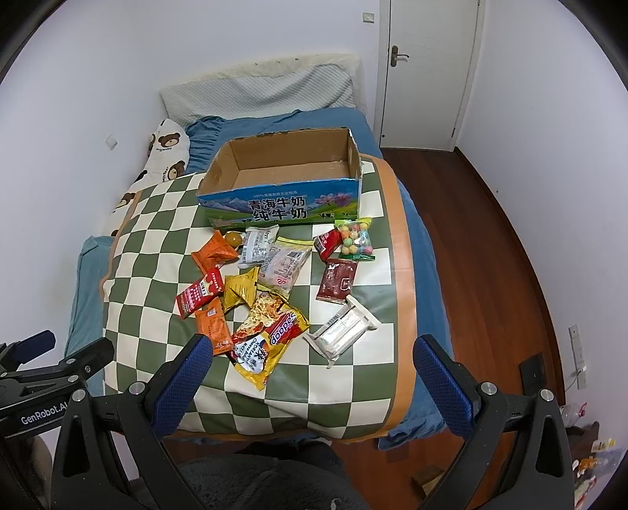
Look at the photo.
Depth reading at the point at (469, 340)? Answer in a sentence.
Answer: It's 43.0 in away.
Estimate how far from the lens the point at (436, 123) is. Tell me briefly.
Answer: Roughly 68.9 in.
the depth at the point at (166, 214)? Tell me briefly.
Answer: Estimated at 22.9 in.
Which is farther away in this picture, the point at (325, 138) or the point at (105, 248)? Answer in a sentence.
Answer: It would be the point at (105, 248).
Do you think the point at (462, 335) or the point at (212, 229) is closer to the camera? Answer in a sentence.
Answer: The closer one is the point at (212, 229).
